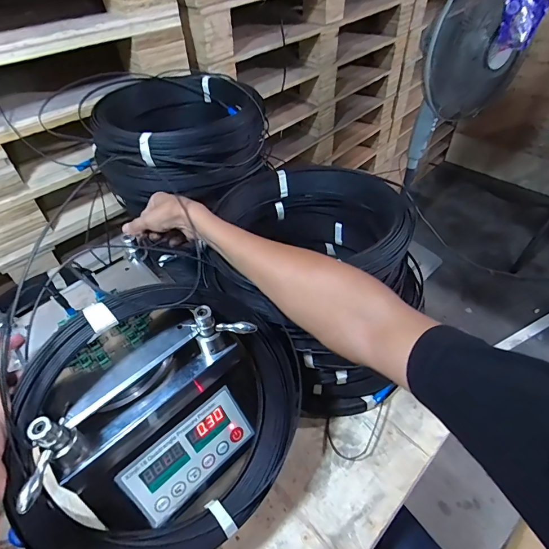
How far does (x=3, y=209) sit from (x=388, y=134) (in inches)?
61.99

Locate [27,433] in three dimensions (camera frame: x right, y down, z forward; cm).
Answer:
(-21.4, 13.7, 31.4)

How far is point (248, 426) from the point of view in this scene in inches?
18.97

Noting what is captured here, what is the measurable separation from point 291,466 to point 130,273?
1.244ft

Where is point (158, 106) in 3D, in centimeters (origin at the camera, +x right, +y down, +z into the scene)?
(-23.6, -34.1, 71.6)

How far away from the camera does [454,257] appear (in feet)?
6.09

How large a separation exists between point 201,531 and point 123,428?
0.15 meters

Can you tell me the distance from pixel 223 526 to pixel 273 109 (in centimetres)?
128.9

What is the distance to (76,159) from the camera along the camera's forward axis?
2.751ft

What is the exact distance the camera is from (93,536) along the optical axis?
364mm

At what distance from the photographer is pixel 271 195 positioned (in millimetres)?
664

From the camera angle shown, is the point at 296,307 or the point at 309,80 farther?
the point at 309,80

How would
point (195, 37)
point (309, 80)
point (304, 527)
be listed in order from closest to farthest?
point (304, 527), point (195, 37), point (309, 80)

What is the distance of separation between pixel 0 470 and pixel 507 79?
1.57 meters

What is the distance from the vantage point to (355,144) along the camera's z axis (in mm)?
1606

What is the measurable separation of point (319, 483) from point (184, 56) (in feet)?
2.95

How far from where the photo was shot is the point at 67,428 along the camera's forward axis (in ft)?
1.14

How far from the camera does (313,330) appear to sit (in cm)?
35.9

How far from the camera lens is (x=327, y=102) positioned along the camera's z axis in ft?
4.10

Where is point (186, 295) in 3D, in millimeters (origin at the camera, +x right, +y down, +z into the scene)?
(-96, 22, 393)

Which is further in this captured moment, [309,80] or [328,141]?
[328,141]

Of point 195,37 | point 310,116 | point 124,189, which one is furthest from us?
point 310,116

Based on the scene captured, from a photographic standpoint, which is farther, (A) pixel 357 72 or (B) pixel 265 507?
(A) pixel 357 72
